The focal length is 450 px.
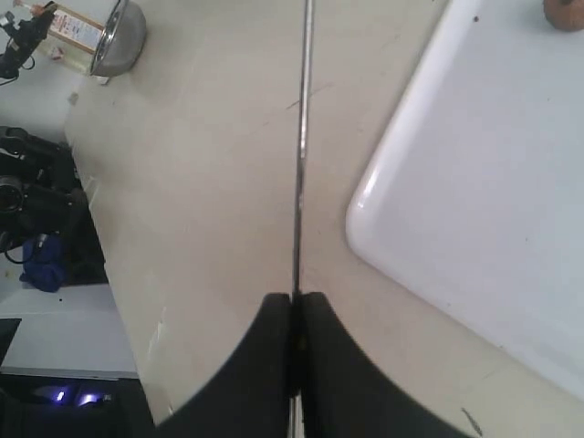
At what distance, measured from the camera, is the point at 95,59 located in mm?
1216

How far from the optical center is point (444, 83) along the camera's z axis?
0.29 meters

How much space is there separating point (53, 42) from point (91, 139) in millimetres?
931

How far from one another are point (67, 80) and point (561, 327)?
2.25 meters

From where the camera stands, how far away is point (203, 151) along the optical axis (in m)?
0.59

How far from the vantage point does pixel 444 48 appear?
0.975 feet

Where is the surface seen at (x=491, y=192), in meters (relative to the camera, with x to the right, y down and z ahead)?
(0.106, -0.004, 0.239)

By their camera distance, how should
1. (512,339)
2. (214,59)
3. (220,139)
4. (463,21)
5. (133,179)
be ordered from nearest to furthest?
(512,339), (463,21), (220,139), (214,59), (133,179)

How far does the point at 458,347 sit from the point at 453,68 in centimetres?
17.0

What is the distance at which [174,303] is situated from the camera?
506 mm

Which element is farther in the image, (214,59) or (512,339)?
(214,59)

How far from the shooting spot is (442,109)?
0.28 m

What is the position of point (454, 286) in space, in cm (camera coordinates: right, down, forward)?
(8.6, 4.5, 23.8)

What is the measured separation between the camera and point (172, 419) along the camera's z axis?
0.07 meters

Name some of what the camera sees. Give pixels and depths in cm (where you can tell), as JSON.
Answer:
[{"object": "small bottle", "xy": [72, 27]}, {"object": "metal bowl", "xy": [119, 37], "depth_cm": 112.4}]

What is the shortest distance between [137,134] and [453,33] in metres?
0.74

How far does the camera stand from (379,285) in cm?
28.1

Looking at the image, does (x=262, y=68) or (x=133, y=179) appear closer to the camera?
(x=262, y=68)
